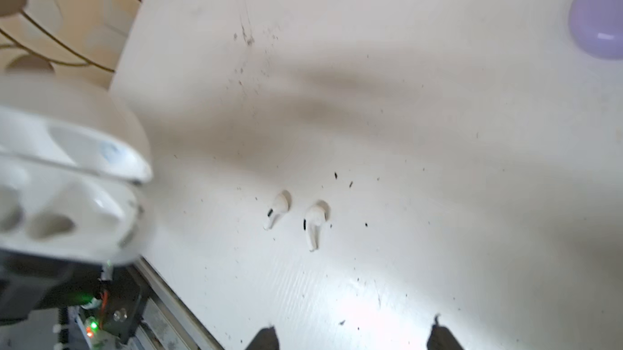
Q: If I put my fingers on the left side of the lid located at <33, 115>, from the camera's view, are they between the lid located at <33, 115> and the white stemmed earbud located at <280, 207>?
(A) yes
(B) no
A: B
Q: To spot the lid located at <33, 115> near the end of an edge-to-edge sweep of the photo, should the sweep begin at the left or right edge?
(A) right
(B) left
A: A
